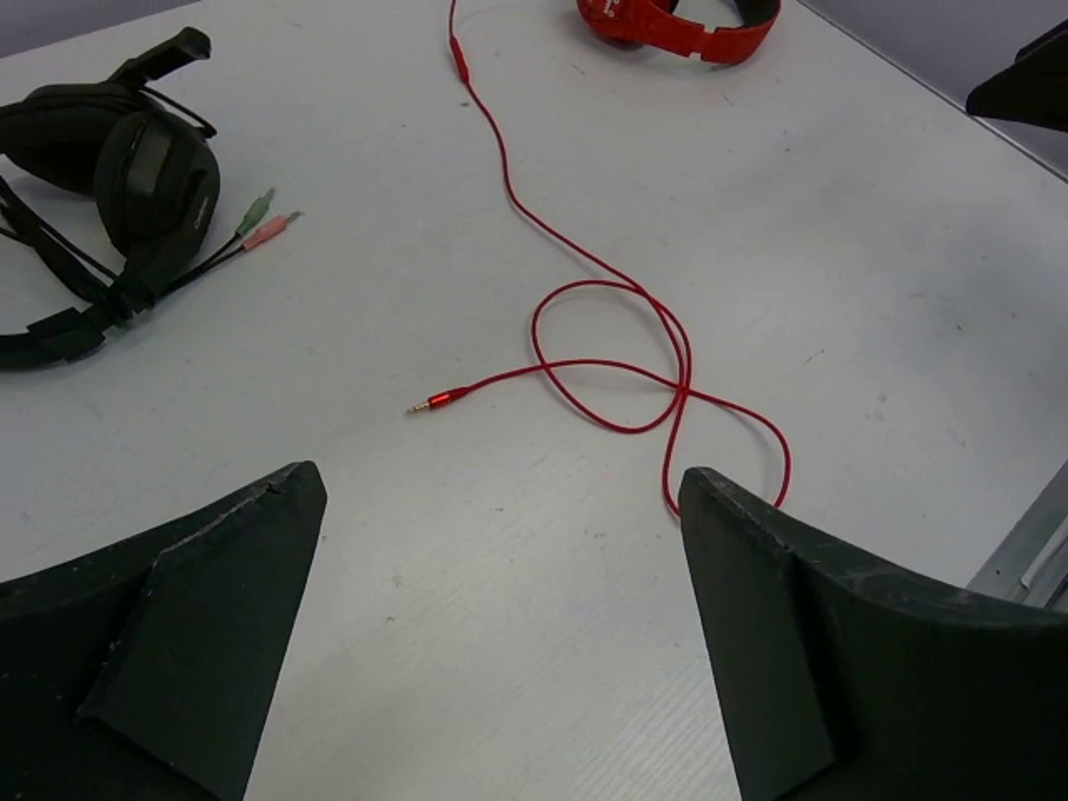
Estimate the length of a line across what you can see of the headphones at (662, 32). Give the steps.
Physical size ~ 14.5 cm
Edge pixels: (598, 32), (766, 32)
Apparent size = 766 - 598 = 168 px
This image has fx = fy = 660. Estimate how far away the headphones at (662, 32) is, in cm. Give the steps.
Distance from the camera = focal length * physical size / apparent size = 660 * 14.5 / 168 = 57.0 cm
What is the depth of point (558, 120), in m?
0.523
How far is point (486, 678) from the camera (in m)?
0.321
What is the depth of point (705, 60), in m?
0.586
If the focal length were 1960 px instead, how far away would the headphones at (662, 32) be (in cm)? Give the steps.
Distance from the camera = focal length * physical size / apparent size = 1960 * 14.5 / 168 = 169.2 cm
